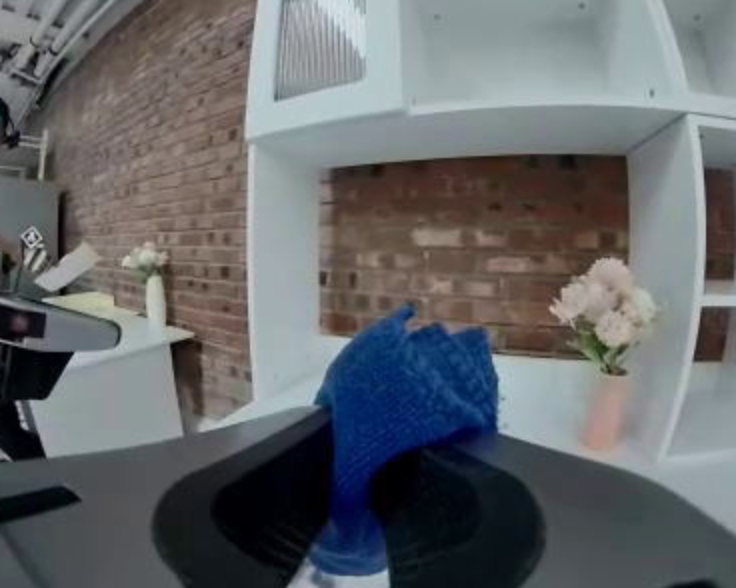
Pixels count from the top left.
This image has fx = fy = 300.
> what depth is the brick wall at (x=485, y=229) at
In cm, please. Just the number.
66.8
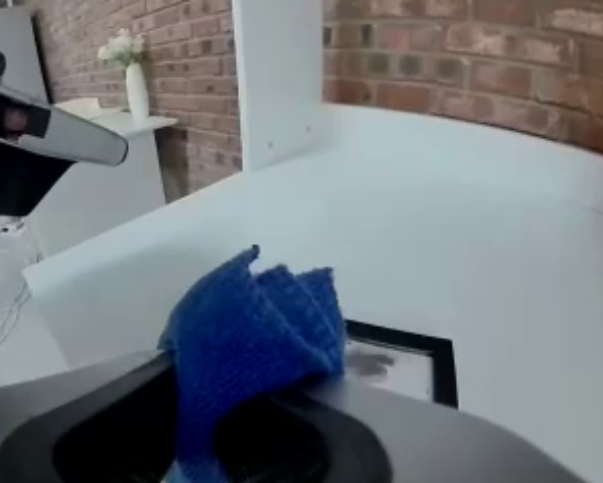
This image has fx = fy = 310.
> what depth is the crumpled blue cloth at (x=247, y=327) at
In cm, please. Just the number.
8.0
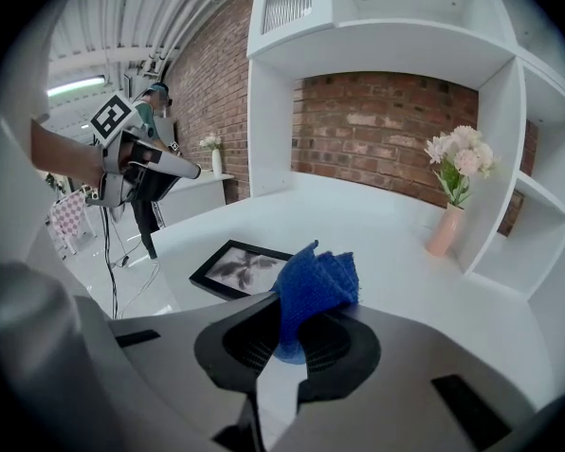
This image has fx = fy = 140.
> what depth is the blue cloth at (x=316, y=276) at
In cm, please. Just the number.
7.5
